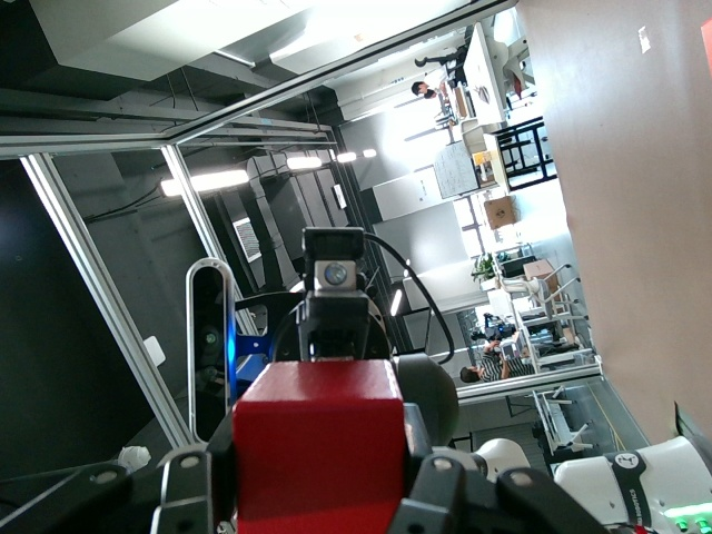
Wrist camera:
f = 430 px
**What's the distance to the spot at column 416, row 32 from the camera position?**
approx. 1.269 metres

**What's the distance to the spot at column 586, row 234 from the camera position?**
approx. 1.119 metres

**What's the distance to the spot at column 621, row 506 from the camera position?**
approx. 0.740 metres

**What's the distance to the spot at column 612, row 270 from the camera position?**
approx. 0.982 metres

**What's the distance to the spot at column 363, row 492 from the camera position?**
approx. 0.122 metres

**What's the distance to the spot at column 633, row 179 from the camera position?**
approx. 0.719 metres

